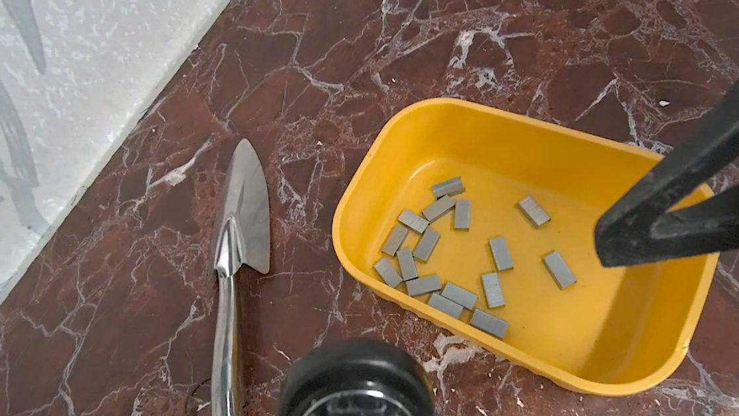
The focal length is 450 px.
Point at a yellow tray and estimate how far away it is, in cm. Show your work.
Position in the image: (619, 317)
Endpoints: (367, 153), (700, 314)
Apparent span = √((700 − 367)² + (314 − 153)²) = 370 px
Actual span ≈ 24.7 cm
Distance = focal length × actual span / apparent span = 450 × 24.7 / 370 = 30.0 cm
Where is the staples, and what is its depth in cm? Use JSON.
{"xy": [427, 246], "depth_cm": 38.4}
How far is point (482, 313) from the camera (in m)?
0.350
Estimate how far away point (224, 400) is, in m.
0.350
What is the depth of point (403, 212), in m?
0.403
